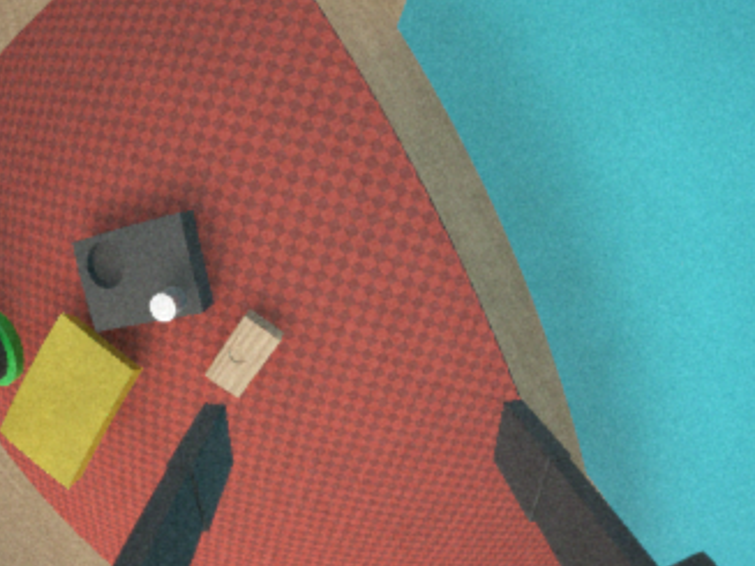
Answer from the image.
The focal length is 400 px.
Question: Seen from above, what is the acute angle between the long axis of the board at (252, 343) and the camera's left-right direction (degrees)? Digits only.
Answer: 52

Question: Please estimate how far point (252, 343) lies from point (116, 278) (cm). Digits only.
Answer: 14

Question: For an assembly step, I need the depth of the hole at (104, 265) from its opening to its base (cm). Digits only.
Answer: 1

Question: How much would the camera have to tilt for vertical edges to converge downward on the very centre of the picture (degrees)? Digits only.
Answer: 15

